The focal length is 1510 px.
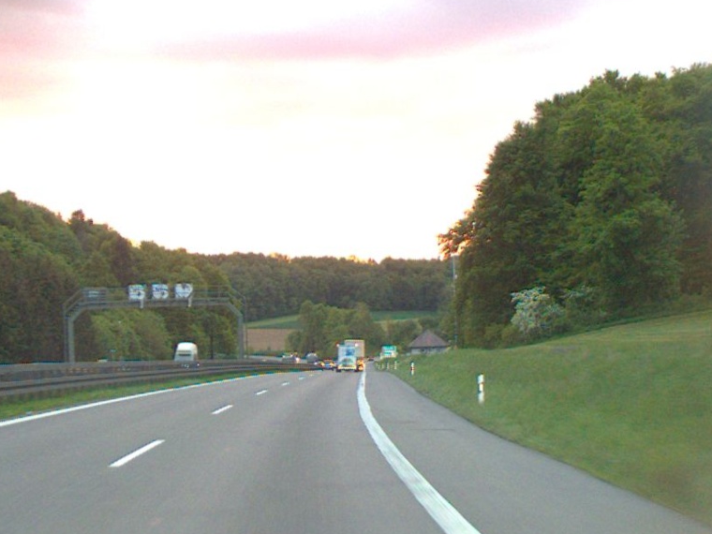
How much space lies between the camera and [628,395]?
2941 centimetres

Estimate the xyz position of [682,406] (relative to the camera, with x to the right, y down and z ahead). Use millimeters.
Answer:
(5507, 2244, 25633)

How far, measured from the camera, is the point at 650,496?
1695 centimetres

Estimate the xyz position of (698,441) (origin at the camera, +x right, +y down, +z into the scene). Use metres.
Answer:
(4.35, 2.12, 19.30)

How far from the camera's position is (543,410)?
31.1 metres

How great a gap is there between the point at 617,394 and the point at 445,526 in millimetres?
15004

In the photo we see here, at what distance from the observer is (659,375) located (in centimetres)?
3123

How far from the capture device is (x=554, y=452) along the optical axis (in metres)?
24.3

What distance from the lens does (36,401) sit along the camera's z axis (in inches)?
1633

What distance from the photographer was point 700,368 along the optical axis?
28742 mm

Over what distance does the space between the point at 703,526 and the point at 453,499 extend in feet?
10.7

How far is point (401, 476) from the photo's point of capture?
19492 millimetres

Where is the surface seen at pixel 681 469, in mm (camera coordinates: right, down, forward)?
(3837, 2282, 17877)

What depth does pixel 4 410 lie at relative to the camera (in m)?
36.0
